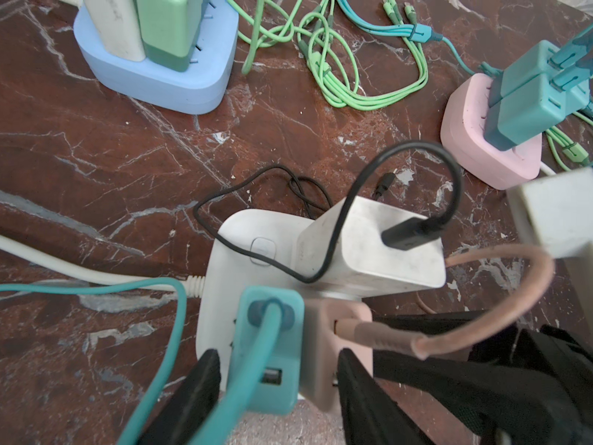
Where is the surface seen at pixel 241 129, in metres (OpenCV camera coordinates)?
(-0.046, -0.071, 0.202)

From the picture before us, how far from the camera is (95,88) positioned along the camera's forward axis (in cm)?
17.2

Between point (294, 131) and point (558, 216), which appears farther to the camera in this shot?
point (294, 131)

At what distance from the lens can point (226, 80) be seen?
0.193m

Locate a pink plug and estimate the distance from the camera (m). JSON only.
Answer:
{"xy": [325, 338], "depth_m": 0.102}

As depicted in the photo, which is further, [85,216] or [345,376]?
[85,216]

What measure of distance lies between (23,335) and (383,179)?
0.267 meters

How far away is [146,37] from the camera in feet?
0.461

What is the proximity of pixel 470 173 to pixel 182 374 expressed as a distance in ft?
1.009

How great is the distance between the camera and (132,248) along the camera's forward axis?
0.154m

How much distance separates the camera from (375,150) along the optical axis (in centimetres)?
24.3

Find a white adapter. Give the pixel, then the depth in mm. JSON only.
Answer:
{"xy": [368, 247], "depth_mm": 106}

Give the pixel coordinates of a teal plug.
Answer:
(268, 347)

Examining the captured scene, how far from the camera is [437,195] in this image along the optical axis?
0.253 m

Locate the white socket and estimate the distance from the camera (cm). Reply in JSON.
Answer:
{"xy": [233, 277], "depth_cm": 13.9}

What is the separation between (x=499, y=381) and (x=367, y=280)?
5.7cm

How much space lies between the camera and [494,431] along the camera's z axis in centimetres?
10.0

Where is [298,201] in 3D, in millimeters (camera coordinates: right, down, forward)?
(1, -16, 203)

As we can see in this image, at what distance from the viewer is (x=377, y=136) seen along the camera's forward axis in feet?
0.816

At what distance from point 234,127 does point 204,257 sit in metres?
0.102

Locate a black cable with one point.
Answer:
(406, 231)

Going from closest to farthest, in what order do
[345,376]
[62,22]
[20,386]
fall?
[345,376], [20,386], [62,22]
